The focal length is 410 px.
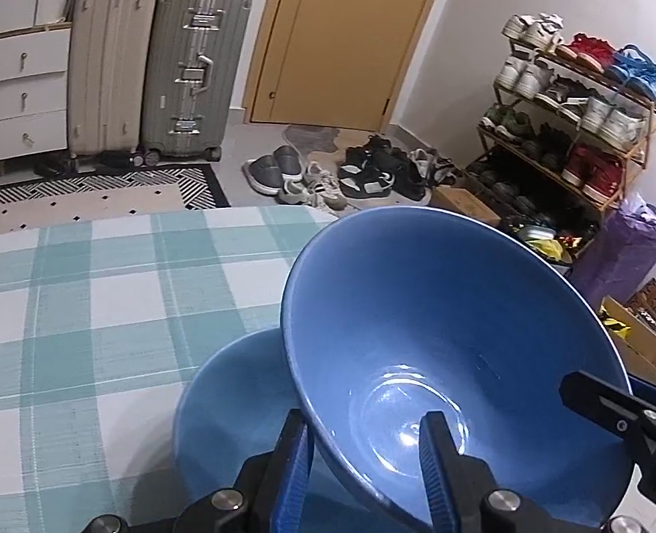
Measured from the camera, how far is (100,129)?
1483 millimetres

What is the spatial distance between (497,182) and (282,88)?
1.409 meters

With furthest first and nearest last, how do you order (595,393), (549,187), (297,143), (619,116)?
(297,143) → (549,187) → (619,116) → (595,393)

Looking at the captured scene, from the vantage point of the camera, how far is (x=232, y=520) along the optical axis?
67mm

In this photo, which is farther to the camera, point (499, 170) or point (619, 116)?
point (499, 170)

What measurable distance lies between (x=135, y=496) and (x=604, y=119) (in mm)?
1778

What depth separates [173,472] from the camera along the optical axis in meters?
0.290

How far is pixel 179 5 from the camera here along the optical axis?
128.2 centimetres

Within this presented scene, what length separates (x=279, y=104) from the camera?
2.417m

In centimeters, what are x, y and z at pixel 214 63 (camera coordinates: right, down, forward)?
(-48.4, -85.4, 151.1)

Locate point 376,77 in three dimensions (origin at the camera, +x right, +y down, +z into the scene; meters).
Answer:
(0.304, -1.288, 2.541)

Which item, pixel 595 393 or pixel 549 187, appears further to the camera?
pixel 549 187

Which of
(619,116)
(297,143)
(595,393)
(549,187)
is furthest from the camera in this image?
(297,143)

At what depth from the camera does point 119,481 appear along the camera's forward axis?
0.270m

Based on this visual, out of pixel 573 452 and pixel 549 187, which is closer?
pixel 573 452

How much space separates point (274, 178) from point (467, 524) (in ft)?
5.815

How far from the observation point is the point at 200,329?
0.424 meters

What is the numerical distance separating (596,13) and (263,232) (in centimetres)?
205.8

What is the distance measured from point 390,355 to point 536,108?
193.3 centimetres

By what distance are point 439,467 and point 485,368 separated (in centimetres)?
13.5

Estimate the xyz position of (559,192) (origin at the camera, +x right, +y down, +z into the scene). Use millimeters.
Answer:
(1056, -370, 1650)

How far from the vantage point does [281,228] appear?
0.621 metres

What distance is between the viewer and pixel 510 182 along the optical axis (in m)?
1.806
